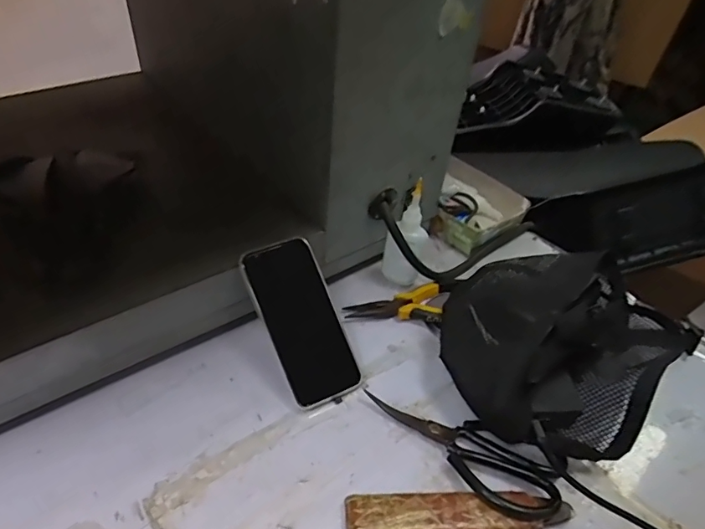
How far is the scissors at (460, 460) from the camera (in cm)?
44.1
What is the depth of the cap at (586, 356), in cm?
50.5
